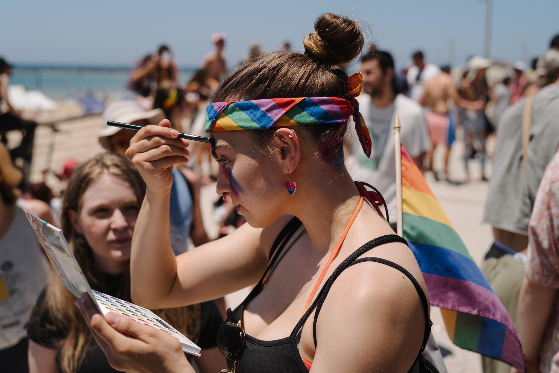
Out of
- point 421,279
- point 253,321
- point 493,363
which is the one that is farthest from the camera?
point 493,363

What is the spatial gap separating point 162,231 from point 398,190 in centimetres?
84

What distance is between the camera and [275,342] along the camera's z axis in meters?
1.30

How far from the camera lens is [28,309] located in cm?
269

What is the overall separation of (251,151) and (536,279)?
1246mm

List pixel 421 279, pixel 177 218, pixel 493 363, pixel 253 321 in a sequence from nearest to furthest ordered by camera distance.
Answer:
1. pixel 421 279
2. pixel 253 321
3. pixel 493 363
4. pixel 177 218

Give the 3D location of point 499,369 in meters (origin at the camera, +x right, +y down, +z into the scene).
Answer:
(1.14, 0.95, 2.48)

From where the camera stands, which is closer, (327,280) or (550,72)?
(327,280)

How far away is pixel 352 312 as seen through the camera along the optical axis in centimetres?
114

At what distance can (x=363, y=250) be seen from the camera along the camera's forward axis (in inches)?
49.9

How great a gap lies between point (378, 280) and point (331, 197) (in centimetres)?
35

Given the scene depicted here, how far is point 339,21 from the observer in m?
1.43

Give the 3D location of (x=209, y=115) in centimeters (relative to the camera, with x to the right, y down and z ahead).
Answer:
(-21, -21, 143)

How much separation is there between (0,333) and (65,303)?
0.84 m

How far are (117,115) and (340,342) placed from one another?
2.91 m

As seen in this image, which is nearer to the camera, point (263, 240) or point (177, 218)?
point (263, 240)

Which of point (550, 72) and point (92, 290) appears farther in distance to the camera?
point (550, 72)

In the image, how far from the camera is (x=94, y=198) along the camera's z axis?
2.19 m

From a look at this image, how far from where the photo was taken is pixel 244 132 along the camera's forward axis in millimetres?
1377

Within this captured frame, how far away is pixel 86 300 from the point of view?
1312 mm

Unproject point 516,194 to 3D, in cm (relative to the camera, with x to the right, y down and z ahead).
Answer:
(136, 5, 275)

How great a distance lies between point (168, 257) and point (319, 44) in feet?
2.88

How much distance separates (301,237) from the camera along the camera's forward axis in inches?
63.2
